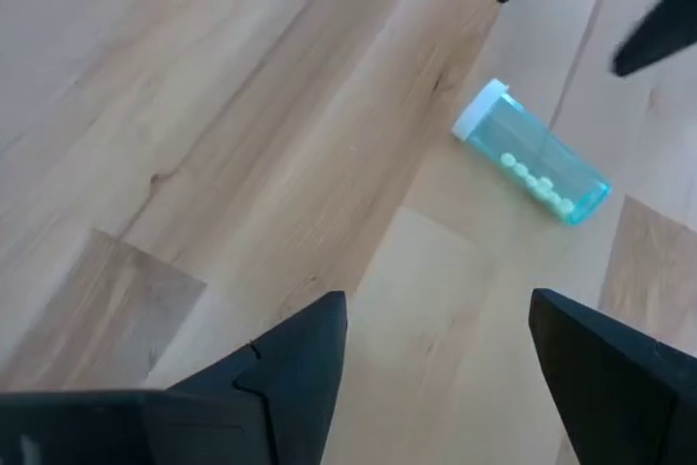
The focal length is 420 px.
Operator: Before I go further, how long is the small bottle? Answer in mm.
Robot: Looks like 68 mm.
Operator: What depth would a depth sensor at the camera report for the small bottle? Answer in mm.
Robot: About 178 mm from the camera.
